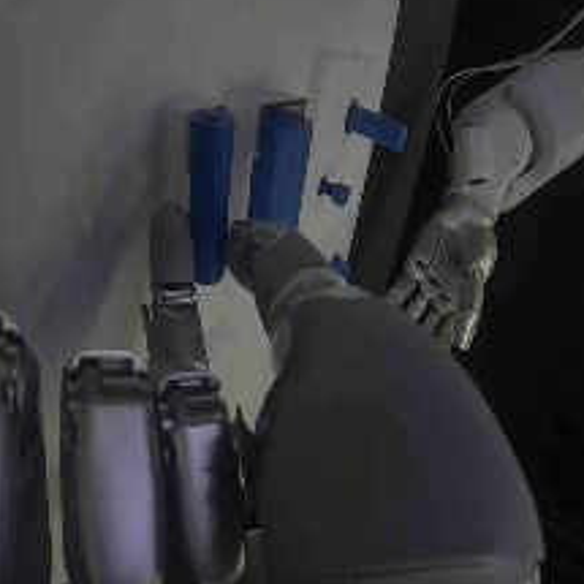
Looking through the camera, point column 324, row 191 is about 26 cm away.
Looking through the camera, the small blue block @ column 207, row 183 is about 13 cm away.
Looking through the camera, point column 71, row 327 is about 12 cm away.
